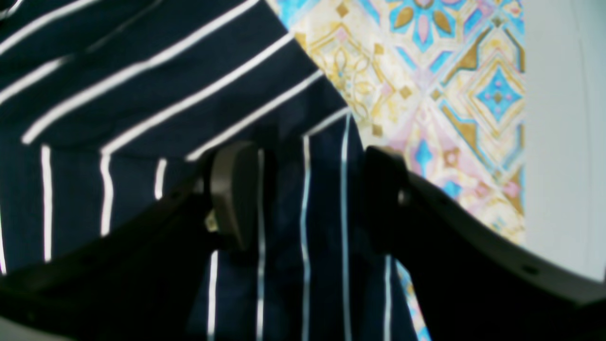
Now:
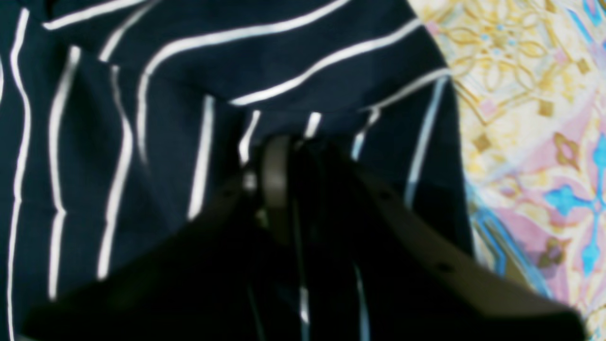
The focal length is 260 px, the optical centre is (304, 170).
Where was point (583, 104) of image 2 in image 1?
[403, 122]
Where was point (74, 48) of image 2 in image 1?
out of view
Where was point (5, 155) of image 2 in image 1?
out of view
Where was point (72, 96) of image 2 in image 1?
out of view
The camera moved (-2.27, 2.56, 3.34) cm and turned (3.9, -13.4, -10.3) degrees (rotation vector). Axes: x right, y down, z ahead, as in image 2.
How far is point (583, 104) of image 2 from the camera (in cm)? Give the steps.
In image 1: (403, 122)
Lens distortion: too large to triangulate
Estimated depth ≈ 11.7 cm
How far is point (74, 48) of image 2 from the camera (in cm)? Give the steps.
In image 1: out of view, so can't triangulate
Estimated depth ≈ 10.8 cm
